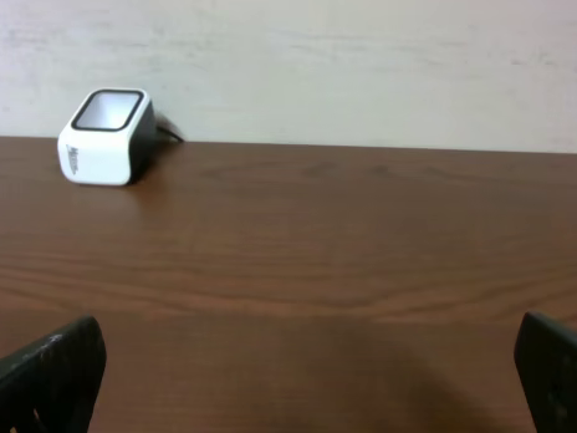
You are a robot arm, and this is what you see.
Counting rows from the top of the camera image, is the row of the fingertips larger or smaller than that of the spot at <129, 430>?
The row number is smaller for the fingertips.
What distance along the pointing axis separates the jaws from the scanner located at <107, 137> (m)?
0.380 m ahead.
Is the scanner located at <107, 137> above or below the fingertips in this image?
The scanner located at <107, 137> appears above the fingertips in the image.
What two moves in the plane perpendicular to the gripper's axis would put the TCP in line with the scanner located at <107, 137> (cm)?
Move 23.0 cm to the left and 4.7 cm down.
